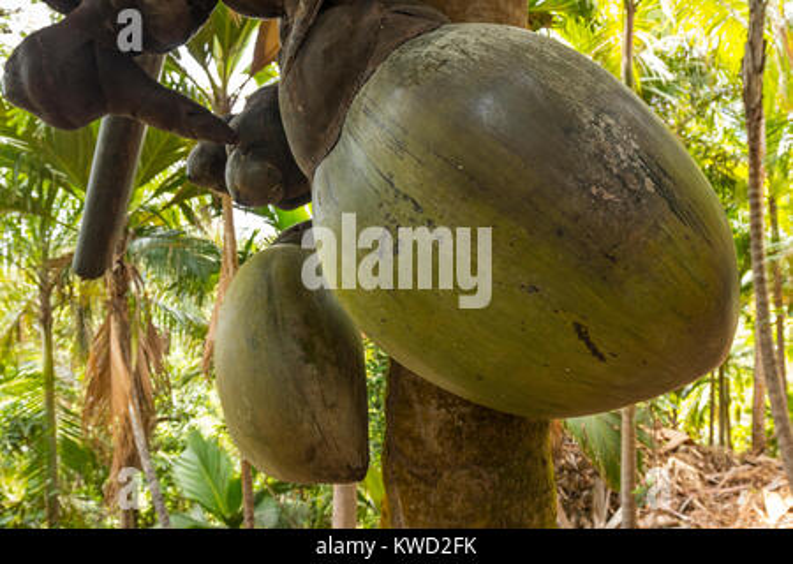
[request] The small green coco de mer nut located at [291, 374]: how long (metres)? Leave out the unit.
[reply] 0.32
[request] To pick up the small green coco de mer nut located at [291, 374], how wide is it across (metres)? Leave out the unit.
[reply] 0.20
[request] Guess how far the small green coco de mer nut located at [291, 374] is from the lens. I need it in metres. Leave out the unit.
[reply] 1.49
